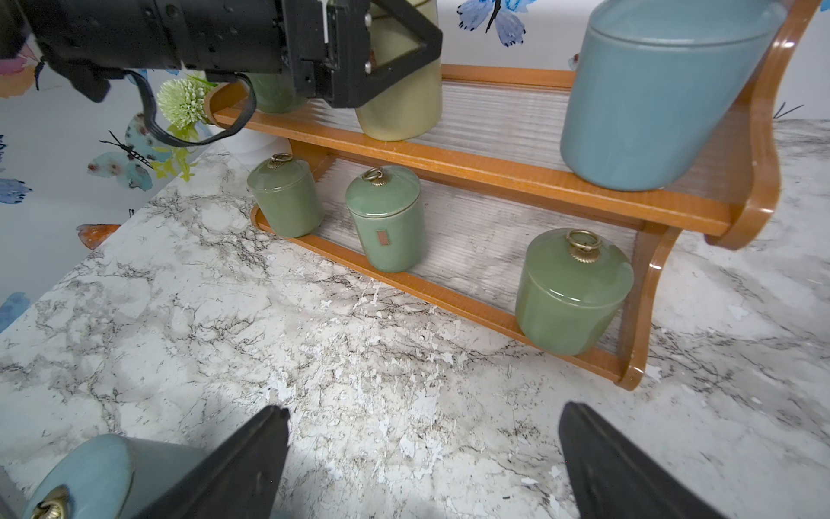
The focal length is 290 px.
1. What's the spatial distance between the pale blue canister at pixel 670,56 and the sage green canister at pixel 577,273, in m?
They're about 0.126 metres apart.
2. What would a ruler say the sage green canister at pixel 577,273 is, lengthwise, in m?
Around 0.098 metres long.
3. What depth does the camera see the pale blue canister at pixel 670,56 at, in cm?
Close to 12.5 centimetres.
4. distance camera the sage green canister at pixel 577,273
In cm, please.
21.1 centimetres from the camera.
